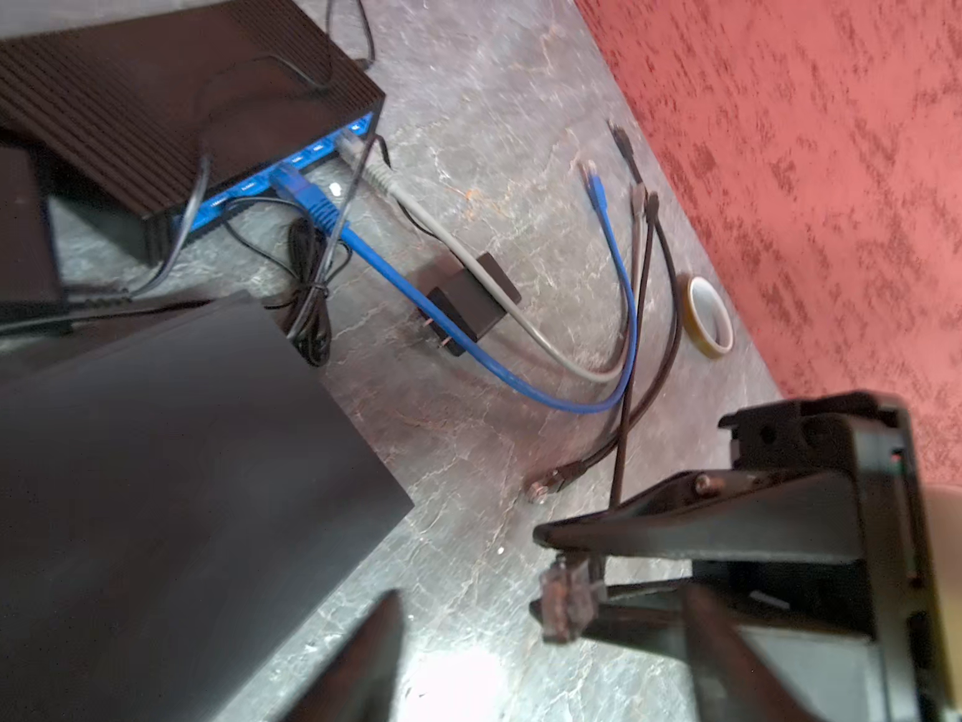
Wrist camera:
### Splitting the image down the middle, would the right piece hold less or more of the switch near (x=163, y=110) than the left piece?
less

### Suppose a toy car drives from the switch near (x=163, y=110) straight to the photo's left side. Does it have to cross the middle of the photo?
no

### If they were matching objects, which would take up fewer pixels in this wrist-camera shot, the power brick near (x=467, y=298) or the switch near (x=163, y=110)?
the power brick

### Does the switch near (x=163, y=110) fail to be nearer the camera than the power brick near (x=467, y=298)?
no

